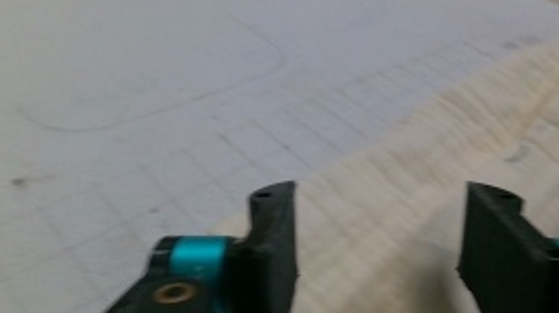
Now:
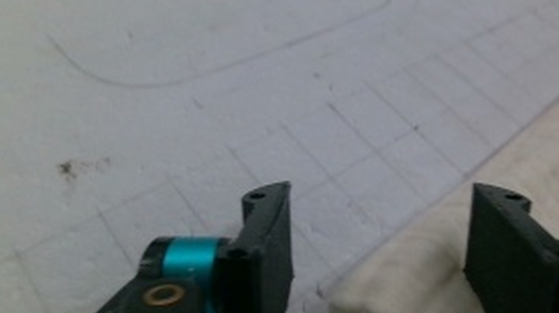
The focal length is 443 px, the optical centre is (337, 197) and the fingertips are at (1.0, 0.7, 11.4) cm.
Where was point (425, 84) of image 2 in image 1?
[299, 118]
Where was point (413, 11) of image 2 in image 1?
[298, 71]
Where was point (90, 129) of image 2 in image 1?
[38, 158]
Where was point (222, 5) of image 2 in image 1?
[147, 75]
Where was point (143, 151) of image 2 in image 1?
[75, 170]
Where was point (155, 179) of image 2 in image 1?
[82, 186]
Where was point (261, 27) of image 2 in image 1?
[174, 88]
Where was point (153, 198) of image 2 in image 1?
[79, 198]
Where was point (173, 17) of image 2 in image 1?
[108, 85]
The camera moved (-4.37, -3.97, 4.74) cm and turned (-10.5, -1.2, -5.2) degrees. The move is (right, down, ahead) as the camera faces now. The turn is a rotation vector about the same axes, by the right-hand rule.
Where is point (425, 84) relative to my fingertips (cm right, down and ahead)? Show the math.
In image 1: (299, 118)
Lens distortion: small
With the camera's turn undone = (299, 118) rotated by (10.5, 1.2, 5.2) degrees = (318, 28)
Shift in x = 318 − 425 = -107 px
Pixels from centre = 318 − 337 = -19 px
Depth = (focal length × move right − pixels from centre × move ahead) / shift = (443 × (-4.37) − (-19) × 4.74) / (-107) = (-1935.91 − (-90.06)) / (-107) = -1845.85 / (-107) = 17.3 cm
Right of the camera = (x − centre x) × depth / focal length = (425 − 337) × 17.3 / 443 = 3.4 cm
Down from the camera = (y − centre y) × depth / focal length = (84 − 197) × 17.3 / 443 = -4.4 cm
Offset = (right, down, depth) − fingertips = (3.4, -4.4, 17.3) − (1.0, 0.7, 11.4) = (2.4, -5.1, 5.9) cm
Between the fingers? no
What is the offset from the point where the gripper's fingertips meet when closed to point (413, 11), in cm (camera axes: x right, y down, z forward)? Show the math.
In image 1: (298, 71)
Lens distortion: small
With the camera's turn undone = (298, 71) rotated by (10.5, 1.2, 5.2) degrees = (321, -25)
Shift in x = 321 − 413 = -92 px
Pixels from centre = 321 − 337 = -16 px
Depth = (focal length × move right − pixels from centre × move ahead) / shift = (443 × (-4.37) − (-16) × 4.74) / (-92) = (-1935.91 − (-75.84)) / (-92) = -1860.07 / (-92) = 20.2 cm
Right of the camera = (x − centre x) × depth / focal length = (413 − 337) × 20.2 / 443 = 3.5 cm
Down from the camera = (y − centre y) × depth / focal length = (11 − 197) × 20.2 / 443 = -8.5 cm
Offset = (right, down, depth) − fingertips = (3.5, -8.5, 20.2) − (1.0, 0.7, 11.4) = (2.5, -9.2, 8.8) cm
Between the fingers? no
